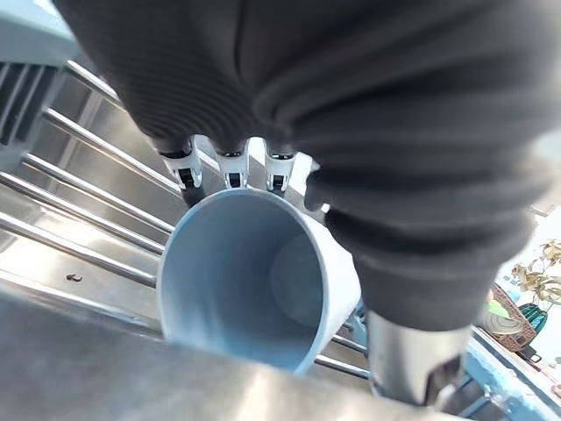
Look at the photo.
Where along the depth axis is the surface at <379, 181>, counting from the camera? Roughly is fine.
2 in.
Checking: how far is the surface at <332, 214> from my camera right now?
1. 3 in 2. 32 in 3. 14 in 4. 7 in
1.
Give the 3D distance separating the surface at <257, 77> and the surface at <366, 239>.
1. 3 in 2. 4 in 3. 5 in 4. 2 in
4.
